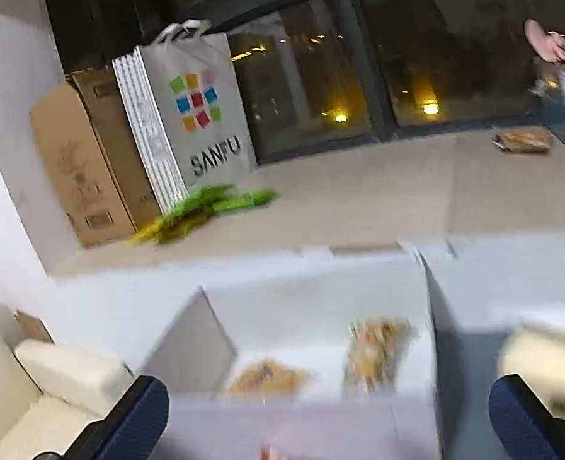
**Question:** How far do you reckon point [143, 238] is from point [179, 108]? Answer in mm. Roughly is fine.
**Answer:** It comes to 310 millimetres.

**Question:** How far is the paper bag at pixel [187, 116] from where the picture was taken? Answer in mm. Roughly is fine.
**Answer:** Roughly 876 millimetres.

